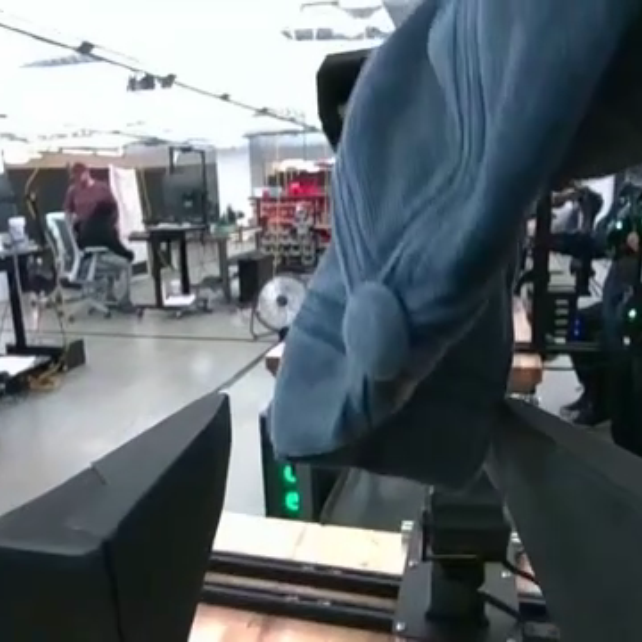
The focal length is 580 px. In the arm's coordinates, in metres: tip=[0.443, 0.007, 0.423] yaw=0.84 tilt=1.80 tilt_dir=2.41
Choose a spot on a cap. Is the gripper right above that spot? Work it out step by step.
Cap: pixel (460, 234)
Where the gripper would land: (374, 426)
Error right in the image: about 0.013 m
Error up in the image: about -0.013 m (measured in the arm's xy plane; from this camera angle, the point appears above the landing spot)
Image right, in the arm's axes = (cos(yaw), sin(yaw)) = (cos(0.84), sin(0.84)) = (0.667, 0.745)
Image up, in the arm's axes = (-sin(yaw), cos(yaw)) = (-0.745, 0.667)
Move = error right * image right + error up * image up = 0.013 * (0.667, 0.745) + (-0.013) * (-0.745, 0.667) = (0.018, 0.001) m
New position = tip + move = (0.443, 0.007) + (0.018, 0.001) = (0.461, 0.008) m
Length of the move = sqrt(0.018^2 + 0.001^2) = 0.018 m
Lined up (within 0.02 m)? 0.018 < 0.02, so yes
